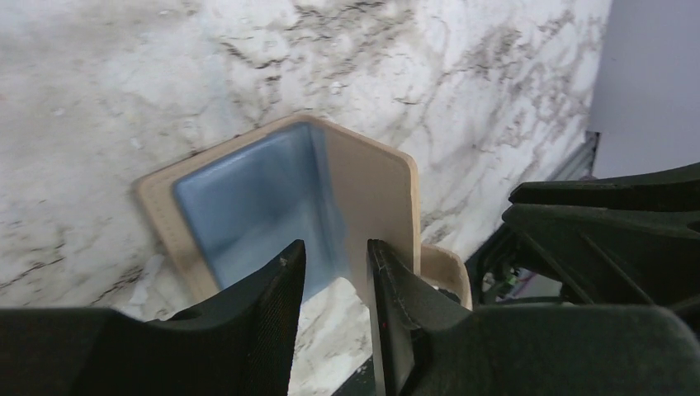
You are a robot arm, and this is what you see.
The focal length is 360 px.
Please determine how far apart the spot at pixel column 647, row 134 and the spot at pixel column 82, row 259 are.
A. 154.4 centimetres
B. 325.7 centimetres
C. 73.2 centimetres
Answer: C
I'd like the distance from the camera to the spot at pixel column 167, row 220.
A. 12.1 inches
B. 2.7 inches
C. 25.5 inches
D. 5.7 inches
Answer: D
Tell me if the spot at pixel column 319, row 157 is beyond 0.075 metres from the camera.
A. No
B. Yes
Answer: B
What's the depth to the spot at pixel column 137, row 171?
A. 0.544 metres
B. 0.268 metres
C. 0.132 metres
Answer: C
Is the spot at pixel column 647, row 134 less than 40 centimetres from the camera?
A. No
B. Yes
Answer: A
